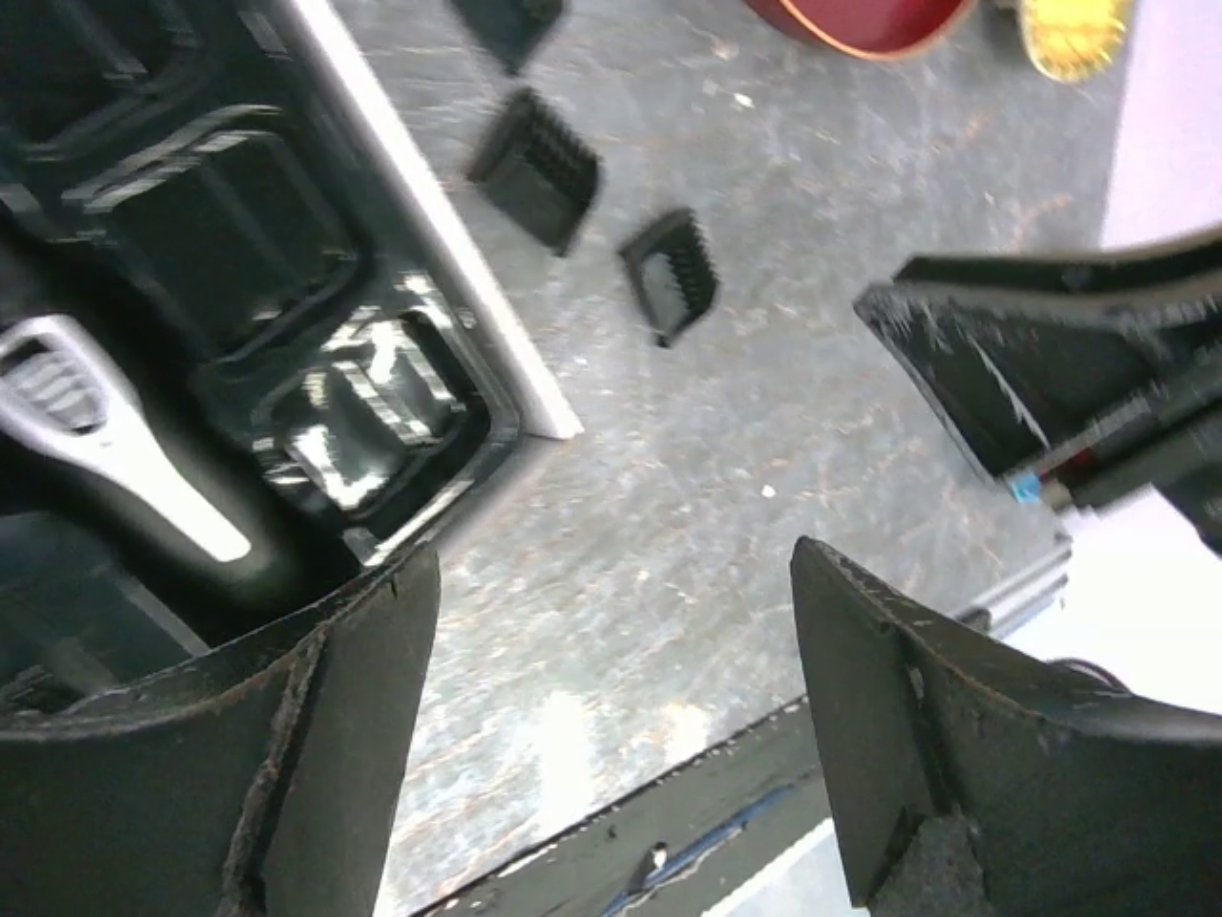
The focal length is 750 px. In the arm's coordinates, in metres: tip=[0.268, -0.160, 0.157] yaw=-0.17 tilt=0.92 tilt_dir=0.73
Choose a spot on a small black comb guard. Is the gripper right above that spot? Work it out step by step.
Small black comb guard: at (537, 170)
Going straight down, the gripper lands at: (399, 469)
Gap right in the image ≈ 0.074 m
Gap up in the image ≈ 0.098 m
Image right, in the arm's axes = (cos(yaw), sin(yaw)) = (cos(-0.17), sin(-0.17)) = (0.986, -0.169)
Image up, in the arm's axes = (-sin(yaw), cos(yaw)) = (0.169, 0.986)
Move = gap right * image right + gap up * image up = 0.074 * (0.986, -0.169) + 0.098 * (0.169, 0.986) = (0.090, 0.084) m
Target = tip + move = (0.268, -0.160) + (0.090, 0.084) = (0.358, -0.076) m
Distance to move = sqrt(0.090^2 + 0.084^2) = 0.123 m
Lined up (within 0.02 m)? 0.123 >= 0.02, so no
